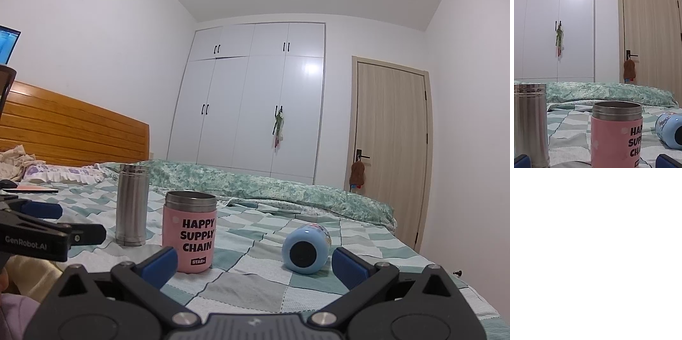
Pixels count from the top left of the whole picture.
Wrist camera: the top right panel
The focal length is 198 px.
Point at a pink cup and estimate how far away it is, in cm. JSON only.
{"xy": [615, 140], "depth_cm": 27.3}
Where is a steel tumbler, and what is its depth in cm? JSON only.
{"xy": [530, 127], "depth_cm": 29.4}
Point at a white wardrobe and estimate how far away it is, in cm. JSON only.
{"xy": [542, 18], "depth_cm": 214.6}
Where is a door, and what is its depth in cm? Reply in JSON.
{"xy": [650, 42], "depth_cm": 226.6}
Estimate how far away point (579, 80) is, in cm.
224.3
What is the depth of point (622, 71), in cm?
227.1
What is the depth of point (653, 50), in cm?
227.7
